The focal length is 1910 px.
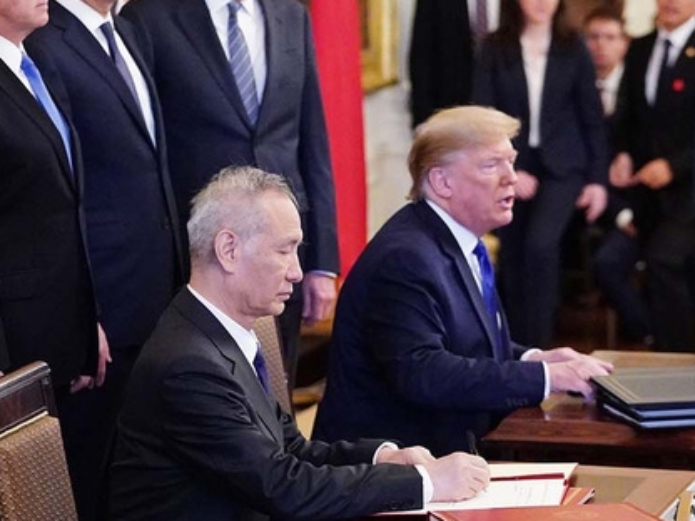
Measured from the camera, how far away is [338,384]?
4036 mm

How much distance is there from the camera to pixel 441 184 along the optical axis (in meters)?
4.10

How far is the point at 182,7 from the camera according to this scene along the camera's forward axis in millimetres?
4849

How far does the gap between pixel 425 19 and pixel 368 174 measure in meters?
0.86

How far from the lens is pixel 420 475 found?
3022 millimetres

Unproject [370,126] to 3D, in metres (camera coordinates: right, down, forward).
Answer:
(0.10, -0.60, 8.60)

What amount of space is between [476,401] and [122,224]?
3.37ft

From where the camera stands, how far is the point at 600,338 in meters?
9.14

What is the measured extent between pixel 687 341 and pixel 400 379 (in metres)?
4.28

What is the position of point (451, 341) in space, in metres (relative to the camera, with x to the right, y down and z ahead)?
(0.22, 0.17, 4.00)

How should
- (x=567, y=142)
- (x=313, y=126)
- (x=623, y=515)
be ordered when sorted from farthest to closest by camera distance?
(x=567, y=142), (x=313, y=126), (x=623, y=515)

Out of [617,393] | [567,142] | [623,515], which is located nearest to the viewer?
[623,515]

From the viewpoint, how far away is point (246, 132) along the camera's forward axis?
4.81 meters

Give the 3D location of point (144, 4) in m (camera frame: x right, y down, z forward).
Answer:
(-0.52, -0.66, 4.87)

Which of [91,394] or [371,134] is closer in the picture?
[91,394]

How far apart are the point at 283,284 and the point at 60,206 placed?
1.13 m

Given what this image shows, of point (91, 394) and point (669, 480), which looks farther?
point (91, 394)

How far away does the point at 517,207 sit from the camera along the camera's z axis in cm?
756

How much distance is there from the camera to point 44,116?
408cm

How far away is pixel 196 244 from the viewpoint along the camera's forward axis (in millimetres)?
3162

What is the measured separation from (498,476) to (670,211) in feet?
16.4

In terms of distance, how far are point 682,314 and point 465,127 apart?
3989 millimetres

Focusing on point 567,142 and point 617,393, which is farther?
point 567,142
